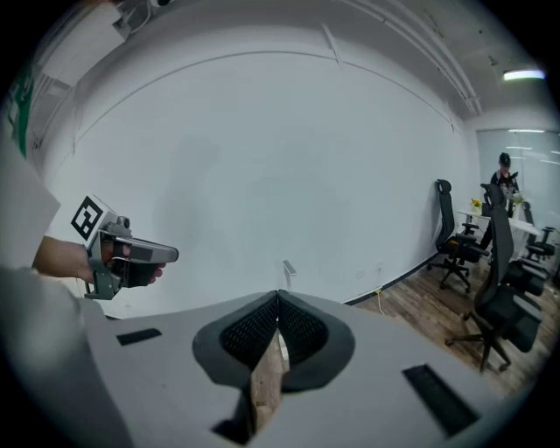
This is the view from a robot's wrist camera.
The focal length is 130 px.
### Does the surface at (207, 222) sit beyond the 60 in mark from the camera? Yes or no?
No.

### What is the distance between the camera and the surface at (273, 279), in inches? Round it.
Looks like 34 in.

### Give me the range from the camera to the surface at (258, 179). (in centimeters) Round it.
Approximately 70 cm.

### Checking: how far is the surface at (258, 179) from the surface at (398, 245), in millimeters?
Looks like 1317 mm.

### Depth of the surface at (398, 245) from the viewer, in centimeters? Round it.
Its depth is about 98 cm.

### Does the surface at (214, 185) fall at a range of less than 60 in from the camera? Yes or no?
Yes.

